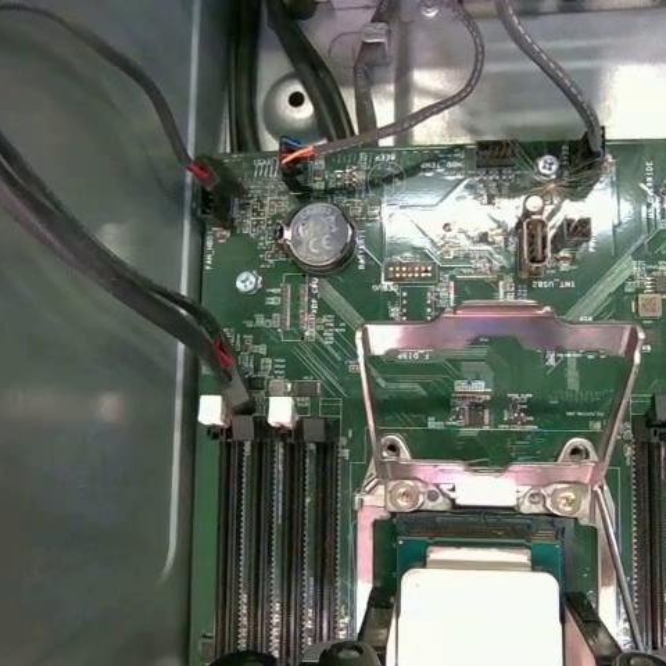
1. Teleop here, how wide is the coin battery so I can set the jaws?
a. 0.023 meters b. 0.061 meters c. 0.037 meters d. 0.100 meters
a
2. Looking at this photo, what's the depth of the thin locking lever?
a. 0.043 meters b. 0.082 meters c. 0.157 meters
c
